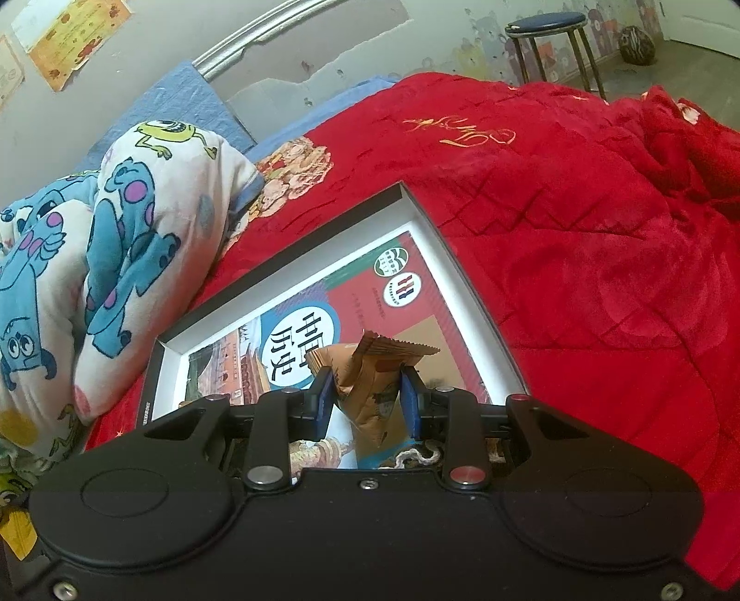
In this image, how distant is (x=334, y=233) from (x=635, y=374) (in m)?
0.26

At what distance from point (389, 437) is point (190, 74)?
1197mm

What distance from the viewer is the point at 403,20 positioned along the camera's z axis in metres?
0.97

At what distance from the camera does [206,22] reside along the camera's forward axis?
30.69 inches

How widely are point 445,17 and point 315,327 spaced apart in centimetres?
134.2

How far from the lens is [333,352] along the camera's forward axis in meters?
0.15

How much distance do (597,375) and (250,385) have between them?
258 mm

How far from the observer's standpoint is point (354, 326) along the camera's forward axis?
260 millimetres

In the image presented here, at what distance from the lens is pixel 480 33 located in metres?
1.06

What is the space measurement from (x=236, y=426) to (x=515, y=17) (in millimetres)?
1703

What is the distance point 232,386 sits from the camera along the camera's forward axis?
0.941ft

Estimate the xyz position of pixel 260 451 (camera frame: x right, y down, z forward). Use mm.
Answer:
(-22, 33, 64)

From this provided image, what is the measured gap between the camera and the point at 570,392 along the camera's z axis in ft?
0.50

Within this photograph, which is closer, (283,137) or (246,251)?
(246,251)

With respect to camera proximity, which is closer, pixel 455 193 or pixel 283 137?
pixel 455 193

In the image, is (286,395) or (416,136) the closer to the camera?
(286,395)

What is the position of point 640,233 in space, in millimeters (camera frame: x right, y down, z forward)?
(184, -39, 178)

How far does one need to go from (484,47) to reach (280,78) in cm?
83.3

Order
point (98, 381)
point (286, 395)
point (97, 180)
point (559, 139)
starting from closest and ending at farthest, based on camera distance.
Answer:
point (286, 395)
point (559, 139)
point (98, 381)
point (97, 180)

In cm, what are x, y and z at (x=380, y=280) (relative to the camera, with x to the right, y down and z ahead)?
(1.0, -0.8, 27.6)

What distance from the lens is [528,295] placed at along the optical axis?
203 mm

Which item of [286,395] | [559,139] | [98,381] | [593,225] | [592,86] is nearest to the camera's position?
[286,395]

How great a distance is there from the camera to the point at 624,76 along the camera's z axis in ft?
3.80
